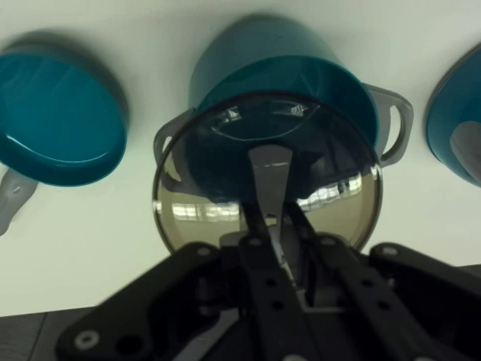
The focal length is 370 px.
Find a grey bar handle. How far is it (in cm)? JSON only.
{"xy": [388, 99], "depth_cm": 20.3}
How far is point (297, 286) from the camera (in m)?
0.14
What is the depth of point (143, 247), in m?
0.40
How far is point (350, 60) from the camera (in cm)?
27.2
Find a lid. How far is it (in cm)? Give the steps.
Pixel: (270, 149)
Opposite edges: (156, 172), (379, 169)
Size in pixels = √((379 − 156)² + (172 − 169)²) = 223 px
Actual size ≈ 10.5 cm
Distance = focal length × actual size ÷ size in pixels = 370 × 10.5 ÷ 223 = 17.4 cm
